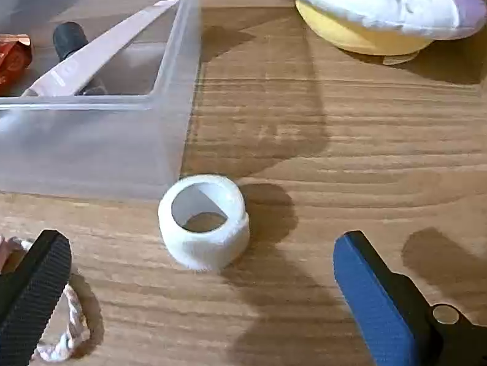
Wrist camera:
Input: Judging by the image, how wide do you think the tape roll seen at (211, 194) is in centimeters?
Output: 3.8
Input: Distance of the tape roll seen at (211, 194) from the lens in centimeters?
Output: 17.3
